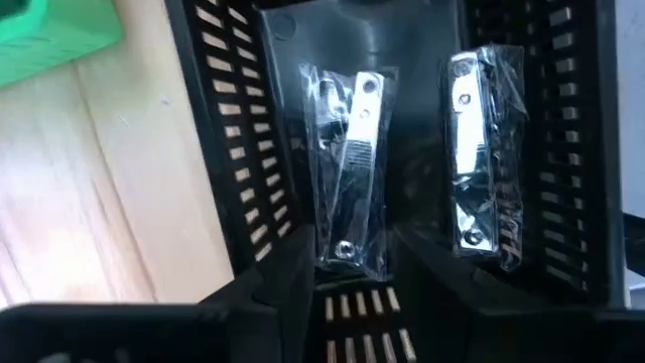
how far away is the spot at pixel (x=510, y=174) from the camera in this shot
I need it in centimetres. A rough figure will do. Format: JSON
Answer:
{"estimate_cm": 12}
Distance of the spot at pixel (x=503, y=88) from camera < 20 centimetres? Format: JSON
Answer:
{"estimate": true}
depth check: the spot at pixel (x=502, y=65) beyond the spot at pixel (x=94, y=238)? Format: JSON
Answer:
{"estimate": false}
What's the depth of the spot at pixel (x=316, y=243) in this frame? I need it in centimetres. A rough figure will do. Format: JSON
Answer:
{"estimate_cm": 14}
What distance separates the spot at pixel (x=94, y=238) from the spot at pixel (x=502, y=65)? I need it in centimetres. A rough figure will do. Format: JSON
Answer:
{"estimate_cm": 19}
